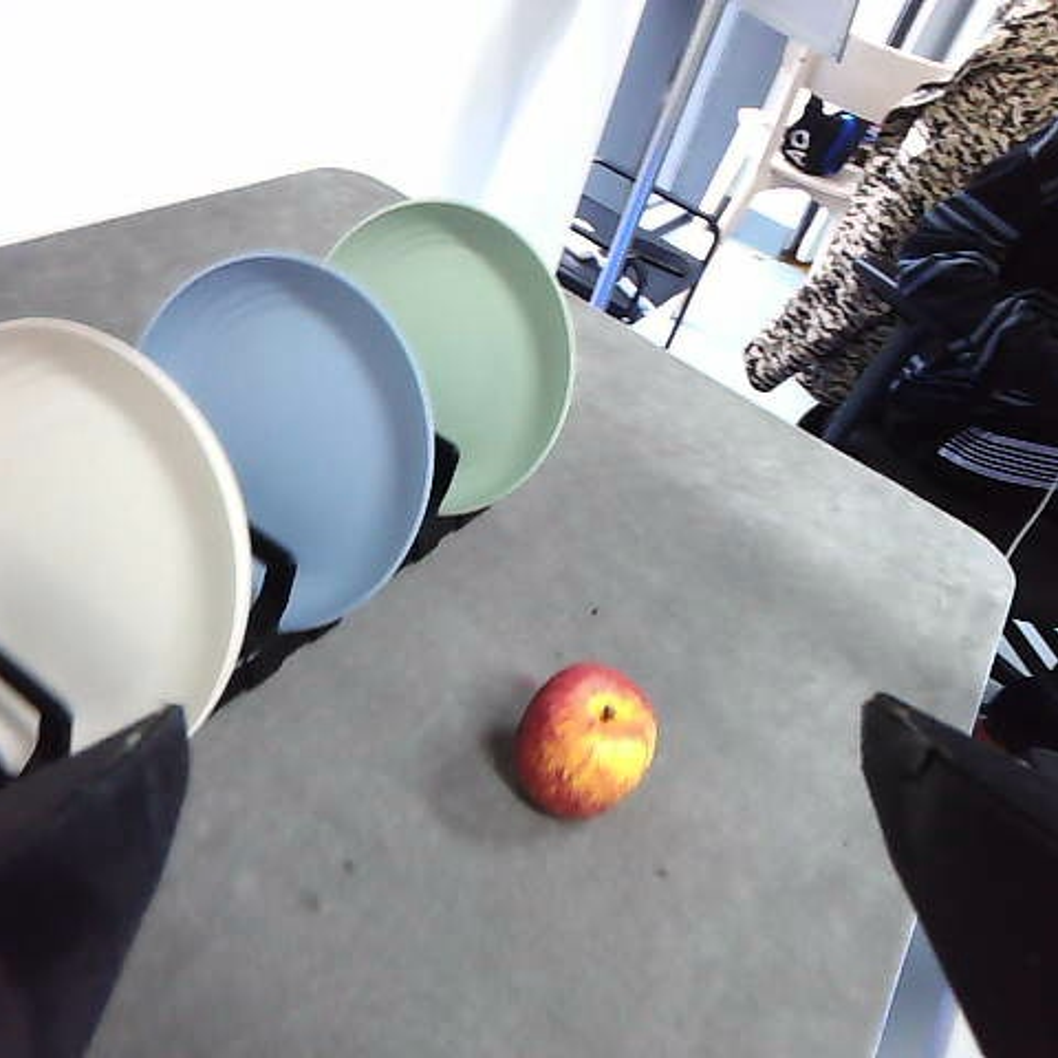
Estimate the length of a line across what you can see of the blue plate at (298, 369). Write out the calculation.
Real size ≈ 19.2 cm
Edge pixels: (232, 261), (387, 575)
Size in the image = √((387 − 232)² + (575 − 261)²) = 350 px
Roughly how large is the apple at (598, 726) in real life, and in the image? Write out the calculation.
Real size ≈ 8.2 cm
Edge pixels: (529, 796), (638, 687)
Size in the image = √((638 − 529)² + (796 − 687)²) = 154 px
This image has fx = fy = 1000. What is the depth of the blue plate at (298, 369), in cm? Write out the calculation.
Distance from the camera = focal length × real size / size in the image = 1000 × 19.2 / 350 = 54.9 cm
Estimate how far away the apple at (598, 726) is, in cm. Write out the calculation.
Distance from the camera = focal length × real size / size in the image = 1000 × 8.2 / 154 = 53.2 cm
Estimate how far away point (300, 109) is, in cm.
98.6
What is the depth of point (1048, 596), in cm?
149.7
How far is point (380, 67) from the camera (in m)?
1.047
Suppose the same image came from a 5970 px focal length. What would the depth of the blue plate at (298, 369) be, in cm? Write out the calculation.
Distance from the camera = focal length × real size / size in the image = 5970 × 19.2 / 350 = 327.5 cm
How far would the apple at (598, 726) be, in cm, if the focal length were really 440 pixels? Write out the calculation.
Distance from the camera = focal length × real size / size in the image = 440 × 8.2 / 154 = 23.4 cm
